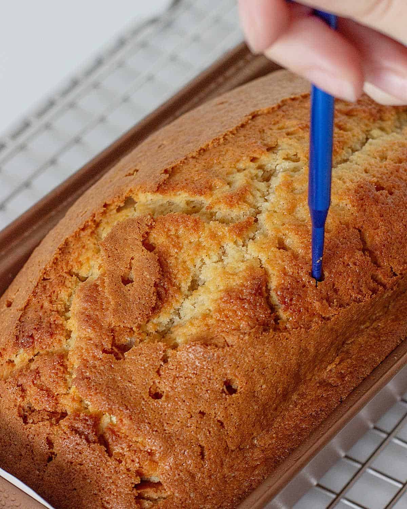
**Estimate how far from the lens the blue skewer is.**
284 millimeters

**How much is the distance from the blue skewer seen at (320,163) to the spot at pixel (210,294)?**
75 millimeters

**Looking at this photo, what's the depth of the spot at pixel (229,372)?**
331 millimeters

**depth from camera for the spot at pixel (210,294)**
341 millimeters

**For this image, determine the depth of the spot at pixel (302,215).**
352 millimeters

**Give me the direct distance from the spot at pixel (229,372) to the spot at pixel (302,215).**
61 millimeters

